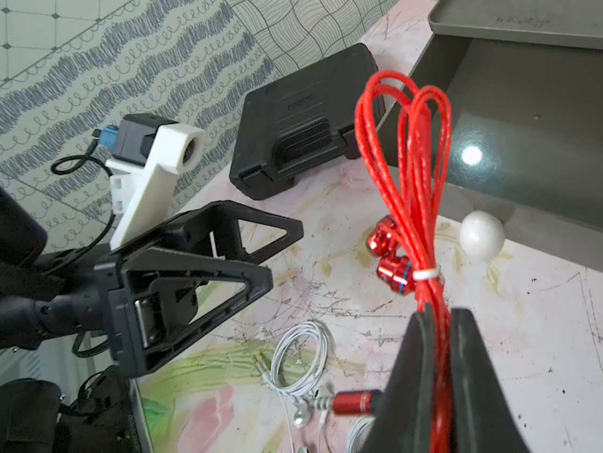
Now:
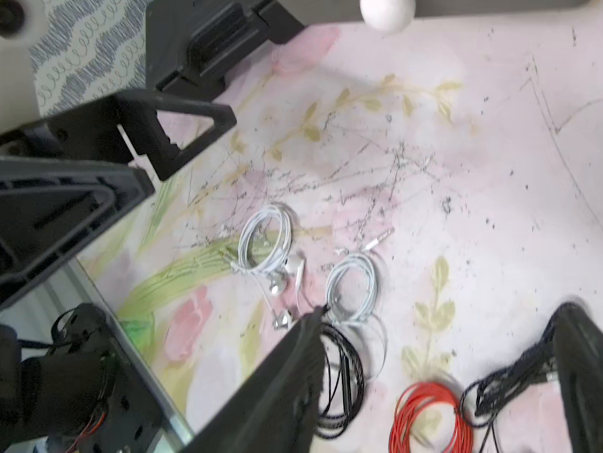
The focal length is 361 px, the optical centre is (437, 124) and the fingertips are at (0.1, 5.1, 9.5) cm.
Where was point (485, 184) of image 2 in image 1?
[523, 373]
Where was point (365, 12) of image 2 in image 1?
[461, 240]
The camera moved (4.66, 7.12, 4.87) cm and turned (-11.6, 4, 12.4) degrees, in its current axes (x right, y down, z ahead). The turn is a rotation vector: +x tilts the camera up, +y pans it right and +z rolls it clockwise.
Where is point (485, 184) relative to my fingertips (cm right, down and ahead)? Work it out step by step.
Match in image 1: (523, 373)
Lens distortion: small, but non-square pixels can throw off triangulation
Depth by eye: about 31.3 cm
Right of the camera: about 4.2 cm
Down from the camera: about 4.9 cm
From the fingertips = (right, down, depth) - fingertips = (4.2, 4.9, 31.3) - (0.1, 5.1, 9.5) = (4.1, -0.2, 21.8) cm
Would the fingertips close on that exact spot? no
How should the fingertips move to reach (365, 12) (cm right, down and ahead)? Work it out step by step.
Match in image 1: (461, 240)
Lens distortion: small, but non-square pixels can throw off triangulation
Depth by eye: about 18.5 cm
Right of the camera: about -3.7 cm
Down from the camera: about -5.3 cm
From the fingertips = (right, down, depth) - fingertips = (-3.7, -5.3, 18.5) - (0.1, 5.1, 9.5) = (-3.8, -10.4, 9.0) cm
Would the fingertips close on that exact spot? no
